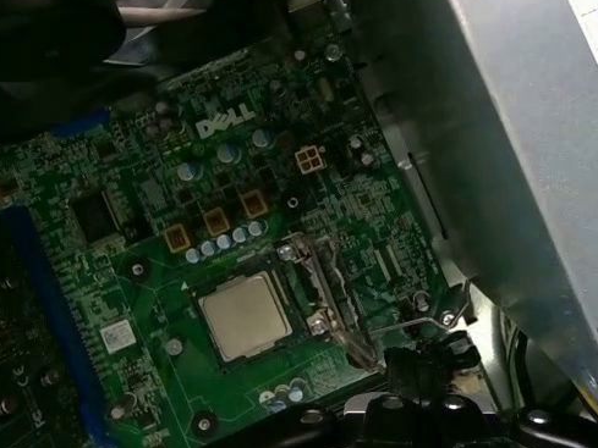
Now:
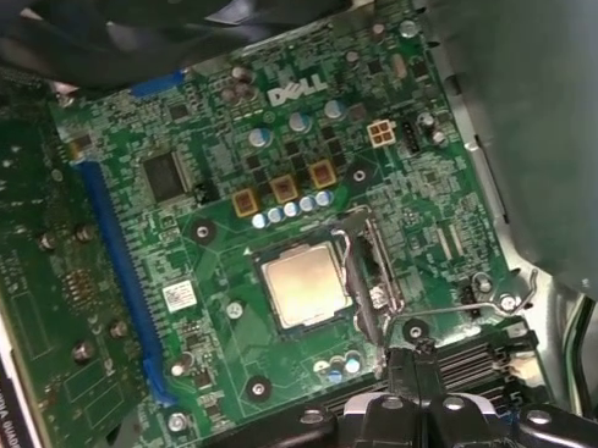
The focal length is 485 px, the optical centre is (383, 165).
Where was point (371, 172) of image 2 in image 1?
[304, 198]
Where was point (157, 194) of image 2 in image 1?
[88, 235]
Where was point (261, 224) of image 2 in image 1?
[194, 258]
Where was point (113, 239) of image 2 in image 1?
[44, 284]
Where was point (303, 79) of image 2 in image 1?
[231, 110]
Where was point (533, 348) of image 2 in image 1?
[476, 363]
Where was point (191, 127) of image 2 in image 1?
[120, 165]
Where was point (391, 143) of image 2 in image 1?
[322, 168]
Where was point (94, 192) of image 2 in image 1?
[22, 237]
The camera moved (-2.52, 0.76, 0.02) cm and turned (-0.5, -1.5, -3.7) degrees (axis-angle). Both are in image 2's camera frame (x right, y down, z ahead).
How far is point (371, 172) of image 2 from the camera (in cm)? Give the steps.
Match in image 1: (304, 198)
Lens distortion: small
With the camera's turn undone = (304, 198) rotated by (0.5, 1.5, 3.7) degrees = (315, 189)
Shift in x = 315 - 371 = -56 px
Pixels from centre = 315 - 383 = -68 px
Depth = (focal length * move right - pixels from centre * move ahead) / shift = (485 * (-2.52) - (-68) * 0.02) / (-56) = (-1222.2 - (-1.36)) / (-56) = -1220.84 / (-56) = 21.8 cm
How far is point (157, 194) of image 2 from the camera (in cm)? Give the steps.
Match in image 1: (88, 235)
Lens distortion: small
With the camera's turn undone = (88, 235) rotated by (0.5, 1.5, 3.7) degrees = (102, 211)
Shift in x = 102 - 157 = -55 px
Pixels from centre = 102 - 383 = -281 px
Depth = (focal length * move right - pixels from centre * move ahead) / shift = (485 * (-2.52) - (-281) * 0.02) / (-55) = (-1222.2 - (-5.62)) / (-55) = -1216.58 / (-55) = 22.1 cm
